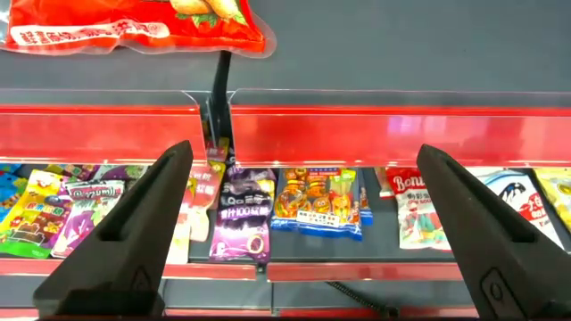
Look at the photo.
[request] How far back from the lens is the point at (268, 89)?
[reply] 0.170 meters
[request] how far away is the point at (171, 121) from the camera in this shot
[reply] 0.174 meters
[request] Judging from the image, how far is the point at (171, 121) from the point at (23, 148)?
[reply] 0.101 meters
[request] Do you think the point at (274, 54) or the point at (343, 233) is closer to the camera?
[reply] The point at (274, 54)
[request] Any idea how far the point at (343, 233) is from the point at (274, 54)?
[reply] 0.383 meters
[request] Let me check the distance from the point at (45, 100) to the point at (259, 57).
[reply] 0.131 meters
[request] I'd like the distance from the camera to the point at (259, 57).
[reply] 0.188 meters
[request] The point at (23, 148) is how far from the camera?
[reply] 0.185 meters
